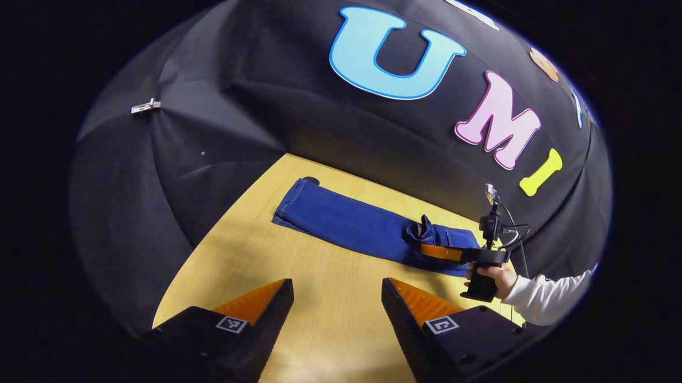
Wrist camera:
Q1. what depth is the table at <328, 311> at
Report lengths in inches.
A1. 10.3 inches

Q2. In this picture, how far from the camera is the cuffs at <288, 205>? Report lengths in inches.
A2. 17.0 inches

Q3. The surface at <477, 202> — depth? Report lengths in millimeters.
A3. 632 millimeters

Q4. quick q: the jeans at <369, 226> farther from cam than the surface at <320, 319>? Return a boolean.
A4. true

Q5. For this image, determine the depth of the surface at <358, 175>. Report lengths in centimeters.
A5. 65.1 centimeters

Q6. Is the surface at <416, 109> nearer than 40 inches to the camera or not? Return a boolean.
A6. true

